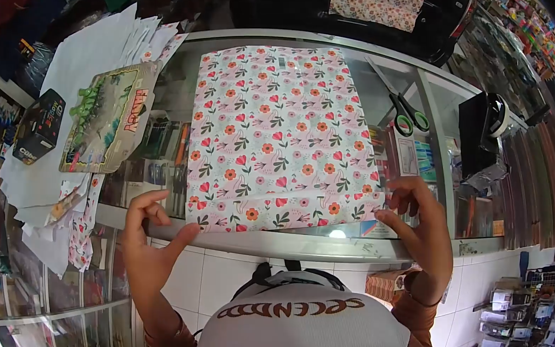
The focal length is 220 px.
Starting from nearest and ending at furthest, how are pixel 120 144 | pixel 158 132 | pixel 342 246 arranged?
pixel 342 246
pixel 120 144
pixel 158 132

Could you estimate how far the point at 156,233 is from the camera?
0.747 feet

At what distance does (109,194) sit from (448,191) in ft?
2.332

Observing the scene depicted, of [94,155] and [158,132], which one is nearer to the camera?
[94,155]

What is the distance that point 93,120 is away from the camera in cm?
24.2

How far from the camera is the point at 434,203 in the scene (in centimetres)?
18.6

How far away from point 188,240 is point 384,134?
506 mm

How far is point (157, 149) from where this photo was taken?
1.617 ft

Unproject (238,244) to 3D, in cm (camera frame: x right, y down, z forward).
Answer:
(-4.4, 8.0, 23.3)

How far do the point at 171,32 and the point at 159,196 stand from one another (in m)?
0.348

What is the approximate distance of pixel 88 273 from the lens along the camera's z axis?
0.782 meters

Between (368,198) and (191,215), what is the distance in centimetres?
20.9

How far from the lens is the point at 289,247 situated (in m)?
0.232

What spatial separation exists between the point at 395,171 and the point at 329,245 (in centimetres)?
32.6

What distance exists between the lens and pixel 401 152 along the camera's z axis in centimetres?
45.2

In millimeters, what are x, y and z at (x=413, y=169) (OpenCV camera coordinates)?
(324, -15, 443)

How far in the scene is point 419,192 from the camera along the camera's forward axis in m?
0.197

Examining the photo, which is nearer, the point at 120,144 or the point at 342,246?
the point at 342,246

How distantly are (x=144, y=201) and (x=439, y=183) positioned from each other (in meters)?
0.401

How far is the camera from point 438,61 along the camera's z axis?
100.7cm

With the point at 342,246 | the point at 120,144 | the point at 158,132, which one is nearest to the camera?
the point at 342,246

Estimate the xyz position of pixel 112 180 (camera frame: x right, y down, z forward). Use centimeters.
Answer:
(-41.8, 1.2, 43.6)
